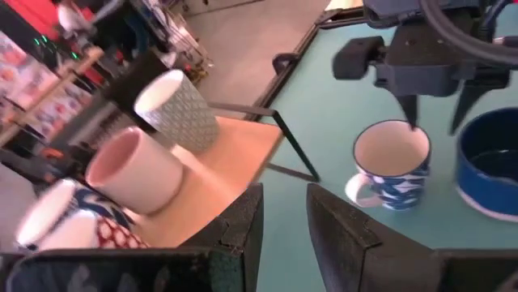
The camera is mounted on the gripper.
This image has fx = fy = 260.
Q: which direction should the robot hand go, and how much, to face the blue-flowered mug near 67,198 straight on
(Unit: mm) No need to be exact. Answer in a sentence.
A: 232 mm left and 99 mm down should do it.
Q: Quick check: fingertips to the blue-flowered mug near 67,198, along the approach axis, how far (mm)? No need to be exact. Tell me briefly.
A: Approximately 162 mm.
Q: What's the approach-axis offset to the dark blue mug near 488,138 from the fingertips (mm)? No need to be exact. Tell me briefly.
A: Around 208 mm to go.
Q: How far laterally do the gripper fingers have to travel to be aligned with the dark blue mug near 488,138 (mm)? No need to be exact. Answer in a sentence.
A: My estimate is 268 mm right.
